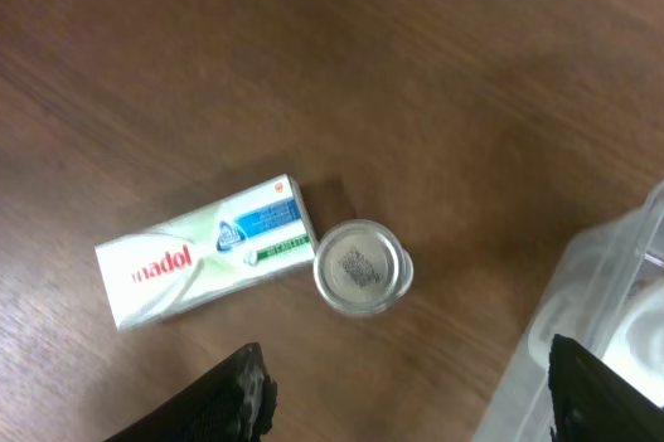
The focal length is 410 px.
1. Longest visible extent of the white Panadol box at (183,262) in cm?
About 12.2 centimetres.
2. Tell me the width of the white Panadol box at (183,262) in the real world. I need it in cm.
About 5.0 centimetres.
